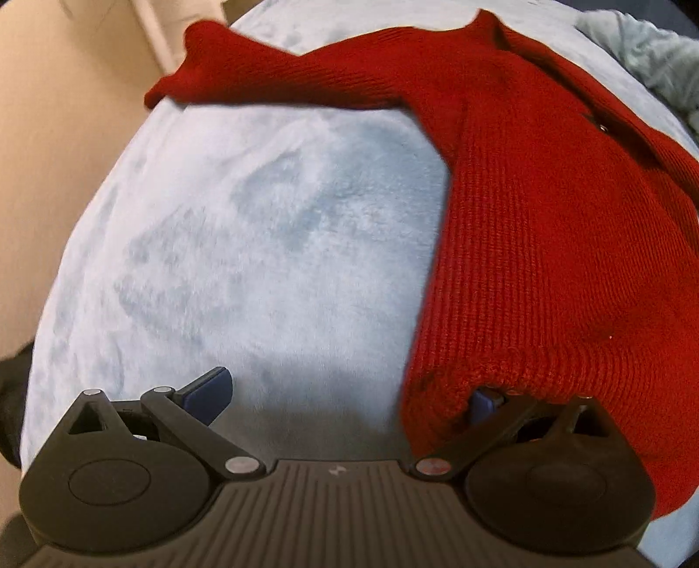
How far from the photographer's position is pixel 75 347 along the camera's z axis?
7.59 inches

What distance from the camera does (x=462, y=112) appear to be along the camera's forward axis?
25.7 cm

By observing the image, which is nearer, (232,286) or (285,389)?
(285,389)

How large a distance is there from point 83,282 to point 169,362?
13.2 centimetres

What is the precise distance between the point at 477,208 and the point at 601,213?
13.4 cm

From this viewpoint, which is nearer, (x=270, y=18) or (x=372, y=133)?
(x=372, y=133)

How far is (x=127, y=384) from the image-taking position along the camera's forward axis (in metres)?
0.179

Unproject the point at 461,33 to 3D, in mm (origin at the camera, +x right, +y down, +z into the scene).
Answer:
(172, -368, 330)

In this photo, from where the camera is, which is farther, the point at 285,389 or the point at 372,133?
the point at 372,133

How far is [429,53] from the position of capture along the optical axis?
0.301 metres

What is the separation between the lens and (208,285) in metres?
0.208

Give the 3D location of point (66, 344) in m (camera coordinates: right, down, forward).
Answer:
(-0.226, 0.043, 0.195)

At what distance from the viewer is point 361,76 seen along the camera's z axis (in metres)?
0.264

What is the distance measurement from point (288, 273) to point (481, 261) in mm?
124

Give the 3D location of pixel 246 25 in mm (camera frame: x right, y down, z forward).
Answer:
(-166, -471, 413)

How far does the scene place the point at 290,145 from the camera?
10.27 inches

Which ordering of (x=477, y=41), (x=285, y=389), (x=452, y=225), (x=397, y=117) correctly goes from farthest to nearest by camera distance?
(x=477, y=41) → (x=397, y=117) → (x=452, y=225) → (x=285, y=389)

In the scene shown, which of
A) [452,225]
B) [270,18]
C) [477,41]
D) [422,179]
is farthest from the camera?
[270,18]

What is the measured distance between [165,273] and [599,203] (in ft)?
1.199

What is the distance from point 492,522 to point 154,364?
20.7 cm

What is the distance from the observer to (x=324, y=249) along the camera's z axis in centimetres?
21.6

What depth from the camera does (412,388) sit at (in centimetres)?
16.0

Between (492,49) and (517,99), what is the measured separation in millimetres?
138
